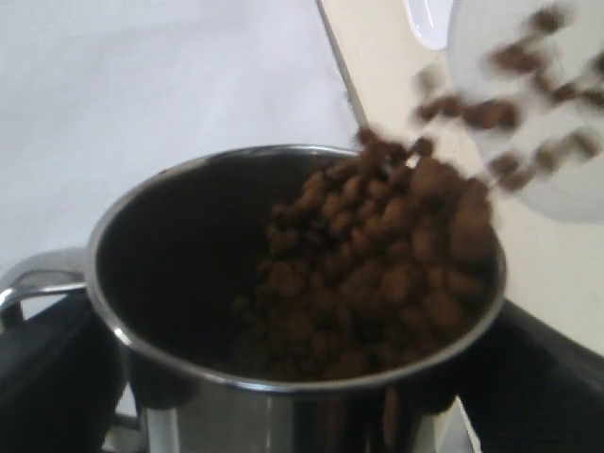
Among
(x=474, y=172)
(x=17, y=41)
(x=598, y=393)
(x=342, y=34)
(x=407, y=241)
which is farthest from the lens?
(x=342, y=34)

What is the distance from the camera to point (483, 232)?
0.10 m

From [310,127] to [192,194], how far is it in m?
0.41

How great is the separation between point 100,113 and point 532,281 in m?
0.42

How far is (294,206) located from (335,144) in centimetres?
40.4

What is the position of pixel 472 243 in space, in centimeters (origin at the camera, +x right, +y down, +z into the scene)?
(3.8, 0.8, 10.3)

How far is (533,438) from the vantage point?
79 millimetres

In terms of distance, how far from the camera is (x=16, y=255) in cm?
44.0

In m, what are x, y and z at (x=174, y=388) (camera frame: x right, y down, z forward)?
(-0.019, 0.028, 0.071)

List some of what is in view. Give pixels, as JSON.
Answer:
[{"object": "mug", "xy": [284, 401]}]

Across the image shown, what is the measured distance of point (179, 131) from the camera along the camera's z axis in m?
0.48

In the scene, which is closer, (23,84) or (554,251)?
(554,251)

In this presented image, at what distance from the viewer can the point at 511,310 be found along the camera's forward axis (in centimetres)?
9.8

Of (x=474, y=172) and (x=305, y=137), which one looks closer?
(x=474, y=172)

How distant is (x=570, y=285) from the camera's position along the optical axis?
1.142 feet

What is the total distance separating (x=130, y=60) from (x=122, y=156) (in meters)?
0.10

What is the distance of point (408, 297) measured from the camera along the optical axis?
10.4 cm

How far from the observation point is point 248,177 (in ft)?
0.45
